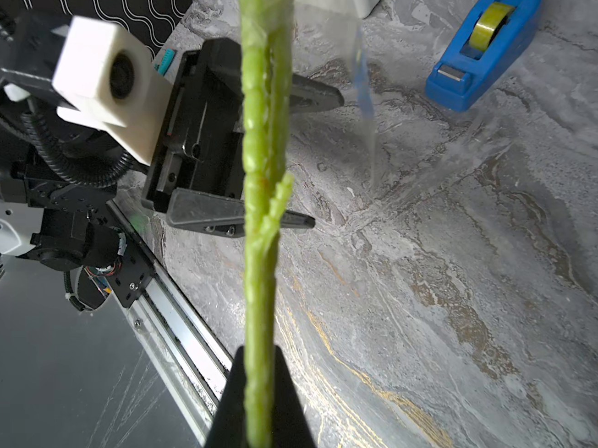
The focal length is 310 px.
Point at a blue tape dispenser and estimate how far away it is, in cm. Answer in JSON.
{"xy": [498, 28], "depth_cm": 31.8}
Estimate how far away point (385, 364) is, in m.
0.309
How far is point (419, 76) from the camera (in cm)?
38.9
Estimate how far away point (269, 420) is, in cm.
6.6
